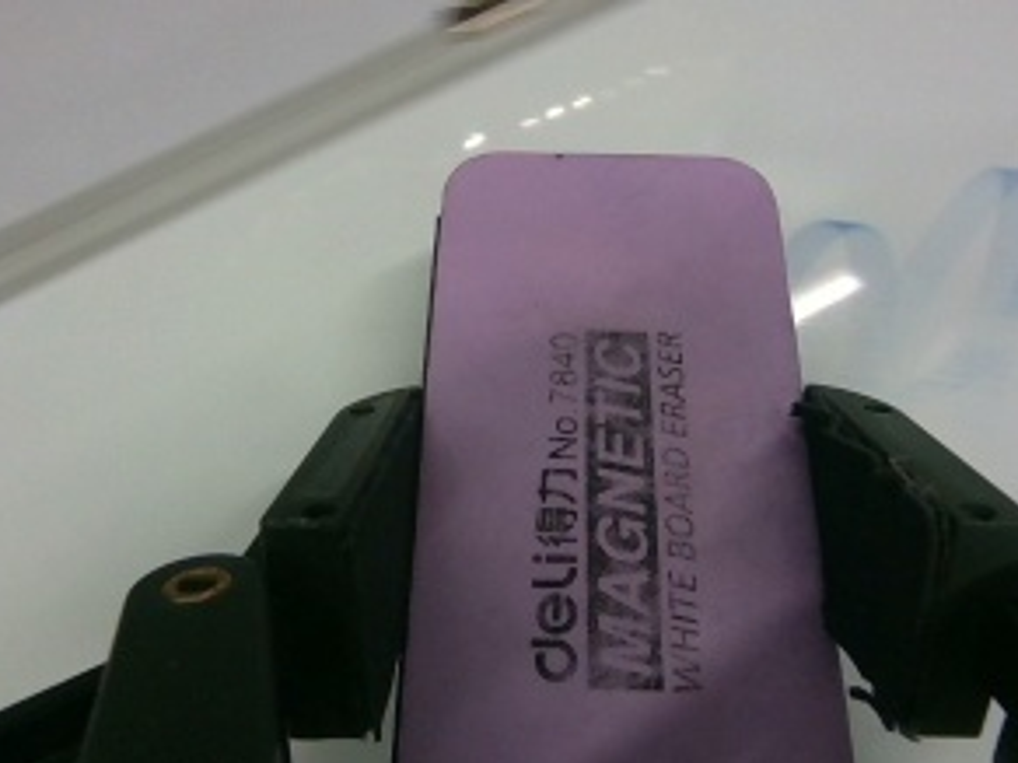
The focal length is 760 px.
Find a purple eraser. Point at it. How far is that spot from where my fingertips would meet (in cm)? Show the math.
Where the fingertips would meet: pixel (603, 471), depth: about 11.4 cm
Purple eraser: pixel (624, 708), depth: about 7.7 cm
Forward = object depth - fingertip depth = 7.7 - 11.4 = -3.7 cm
Right of the fingertips: about -0.1 cm
Down from the fingertips: about 2.2 cm
Distance = sqrt(forward^2 + right^2 + down^2) = sqrt((-3.7)^2 + (-0.1)^2 + 2.2^2) = 4.3 cm
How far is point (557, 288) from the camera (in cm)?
9.8
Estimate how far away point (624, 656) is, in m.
0.08
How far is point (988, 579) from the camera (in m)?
0.07
